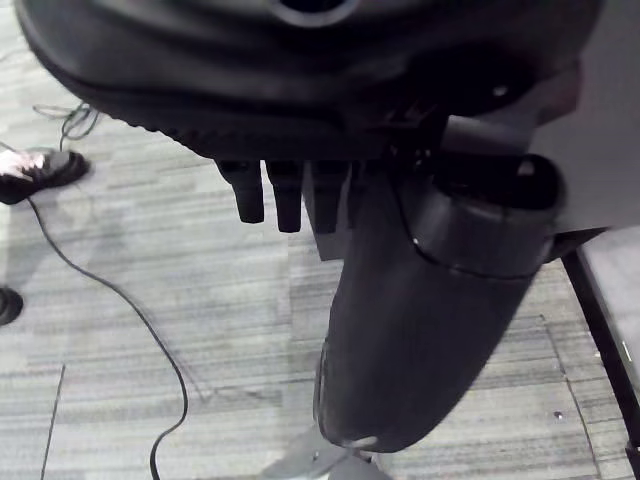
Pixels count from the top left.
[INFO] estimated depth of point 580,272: 57 centimetres.
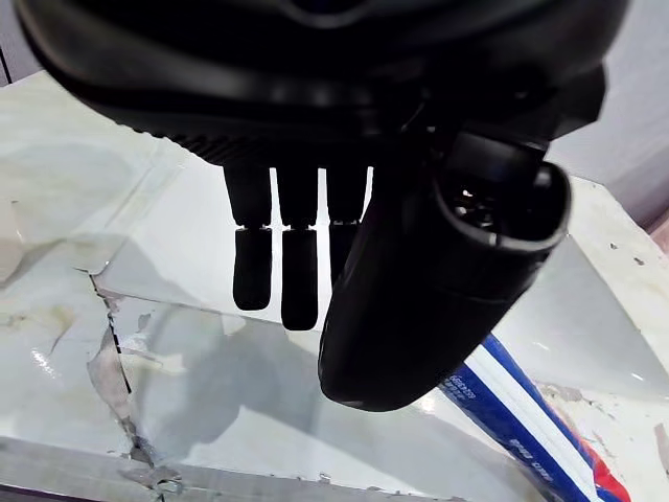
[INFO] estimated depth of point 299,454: 16 centimetres.
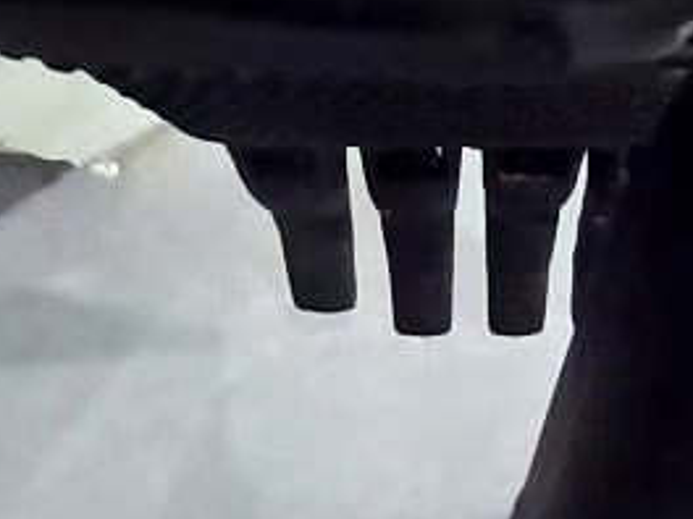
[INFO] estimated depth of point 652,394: 6 centimetres.
